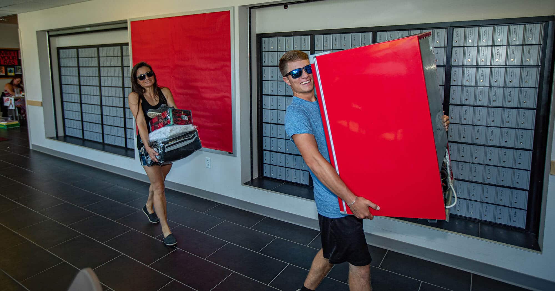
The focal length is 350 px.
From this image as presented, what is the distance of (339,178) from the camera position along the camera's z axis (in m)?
1.57

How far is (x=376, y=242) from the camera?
2.96m

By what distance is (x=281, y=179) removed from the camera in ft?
12.6

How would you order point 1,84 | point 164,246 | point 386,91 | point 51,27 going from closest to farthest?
point 386,91 → point 164,246 → point 51,27 → point 1,84

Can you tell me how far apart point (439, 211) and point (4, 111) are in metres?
11.9

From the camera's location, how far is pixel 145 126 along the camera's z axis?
9.25ft

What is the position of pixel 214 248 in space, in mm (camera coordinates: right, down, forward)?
(-524, 861, 2926)

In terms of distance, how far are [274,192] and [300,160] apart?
443 mm

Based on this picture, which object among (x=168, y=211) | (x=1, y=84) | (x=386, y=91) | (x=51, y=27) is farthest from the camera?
(x=1, y=84)

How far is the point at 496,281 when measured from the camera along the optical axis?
8.13 ft

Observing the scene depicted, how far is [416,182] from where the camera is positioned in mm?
1453

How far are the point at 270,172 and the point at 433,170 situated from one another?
2.62 meters

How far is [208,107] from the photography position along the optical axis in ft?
12.9

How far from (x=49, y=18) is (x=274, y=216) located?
5.04m

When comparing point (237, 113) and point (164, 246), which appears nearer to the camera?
point (164, 246)

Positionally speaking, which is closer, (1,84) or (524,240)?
(524,240)

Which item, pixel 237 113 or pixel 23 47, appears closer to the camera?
pixel 237 113

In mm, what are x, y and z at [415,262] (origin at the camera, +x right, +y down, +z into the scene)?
(1062, 902, 2707)

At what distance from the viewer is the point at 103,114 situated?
5723 millimetres

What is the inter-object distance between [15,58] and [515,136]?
42.9ft

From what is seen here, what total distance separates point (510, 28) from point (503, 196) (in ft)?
4.10

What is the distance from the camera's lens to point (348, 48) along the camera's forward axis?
3.24 metres

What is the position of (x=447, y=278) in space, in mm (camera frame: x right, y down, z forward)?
(1209, 945, 2494)
